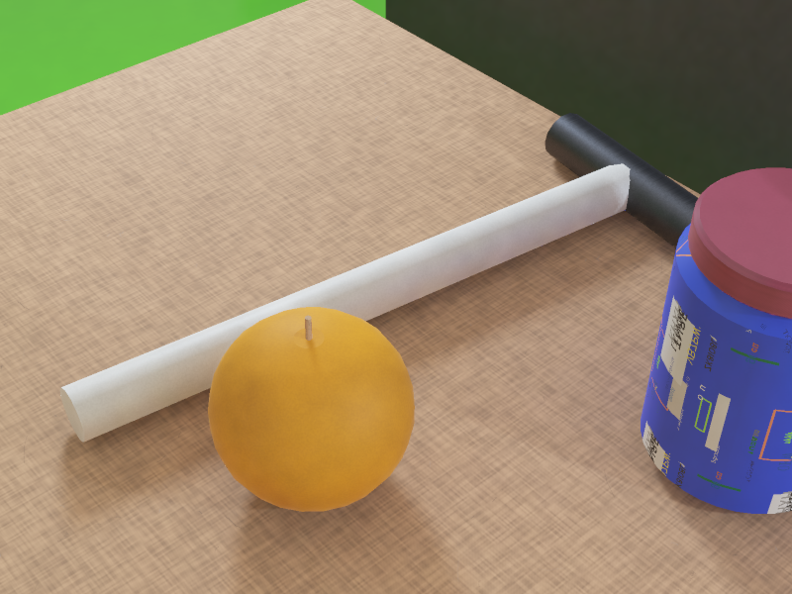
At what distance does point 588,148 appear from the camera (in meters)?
0.645

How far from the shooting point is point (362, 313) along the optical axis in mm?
556

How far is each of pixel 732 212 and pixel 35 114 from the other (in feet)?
1.423

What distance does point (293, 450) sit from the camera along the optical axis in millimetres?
438

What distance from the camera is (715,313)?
43.1 centimetres

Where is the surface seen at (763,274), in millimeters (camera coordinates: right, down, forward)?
(127, -8, 415)

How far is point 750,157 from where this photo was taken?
691 millimetres

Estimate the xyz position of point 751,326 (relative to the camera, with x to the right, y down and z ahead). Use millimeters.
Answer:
(125, 10, 423)

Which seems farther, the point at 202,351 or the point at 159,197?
the point at 159,197

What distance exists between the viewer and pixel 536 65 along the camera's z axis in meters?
0.796

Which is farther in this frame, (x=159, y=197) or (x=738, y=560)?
(x=159, y=197)

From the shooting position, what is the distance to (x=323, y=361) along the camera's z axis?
0.445 meters

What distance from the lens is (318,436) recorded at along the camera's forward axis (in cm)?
43.7

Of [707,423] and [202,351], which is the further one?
[202,351]

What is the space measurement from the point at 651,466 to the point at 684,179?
28.2cm

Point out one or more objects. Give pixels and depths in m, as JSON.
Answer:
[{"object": "hammer", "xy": [405, 272], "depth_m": 0.564}]

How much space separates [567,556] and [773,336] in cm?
11.9

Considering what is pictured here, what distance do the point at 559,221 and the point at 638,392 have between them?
0.351 ft
